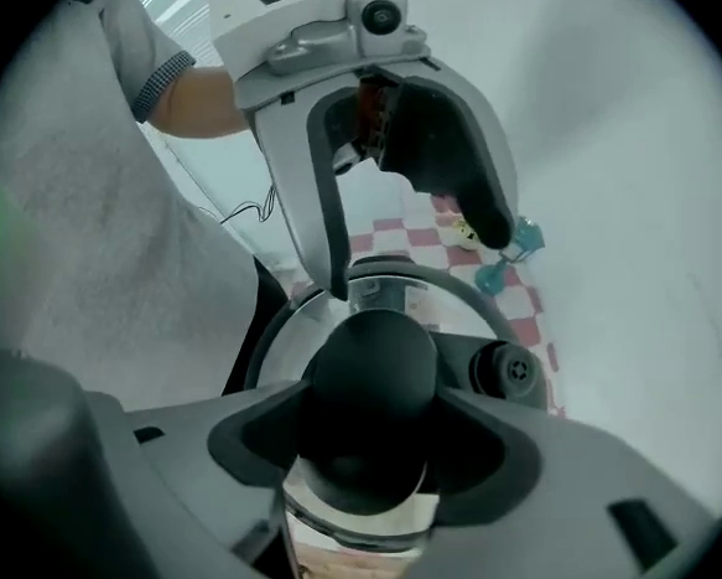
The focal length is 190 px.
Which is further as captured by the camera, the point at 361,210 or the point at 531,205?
the point at 361,210

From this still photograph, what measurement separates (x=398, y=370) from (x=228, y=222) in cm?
143.3

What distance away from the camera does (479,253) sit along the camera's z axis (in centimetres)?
40.8

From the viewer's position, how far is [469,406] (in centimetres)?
7.0

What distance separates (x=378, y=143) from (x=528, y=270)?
46.8 cm

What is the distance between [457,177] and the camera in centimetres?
8.5

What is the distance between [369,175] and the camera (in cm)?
80.6

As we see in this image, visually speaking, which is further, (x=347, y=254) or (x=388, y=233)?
(x=388, y=233)

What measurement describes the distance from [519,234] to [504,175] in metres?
0.234

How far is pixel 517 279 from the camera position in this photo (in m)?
0.356

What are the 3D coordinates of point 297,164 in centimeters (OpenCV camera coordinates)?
(-2.5, -4.9, 6.5)

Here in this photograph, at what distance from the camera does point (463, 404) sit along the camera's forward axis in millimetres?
72

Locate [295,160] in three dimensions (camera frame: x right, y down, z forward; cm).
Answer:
(-2.6, -5.1, 6.5)

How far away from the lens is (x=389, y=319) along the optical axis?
10.9cm

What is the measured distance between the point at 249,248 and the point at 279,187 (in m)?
1.520

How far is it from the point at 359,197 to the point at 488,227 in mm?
944

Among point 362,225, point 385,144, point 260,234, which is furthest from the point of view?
point 260,234

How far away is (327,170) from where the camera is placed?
0.218 feet

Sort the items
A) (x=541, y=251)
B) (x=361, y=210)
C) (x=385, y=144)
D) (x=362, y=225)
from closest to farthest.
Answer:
(x=385, y=144) → (x=541, y=251) → (x=362, y=225) → (x=361, y=210)

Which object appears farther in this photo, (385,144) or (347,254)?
(385,144)

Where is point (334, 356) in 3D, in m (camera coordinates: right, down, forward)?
(-0.015, 0.038, 0.103)

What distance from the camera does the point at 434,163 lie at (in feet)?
0.308

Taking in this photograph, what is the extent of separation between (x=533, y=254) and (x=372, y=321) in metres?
0.483
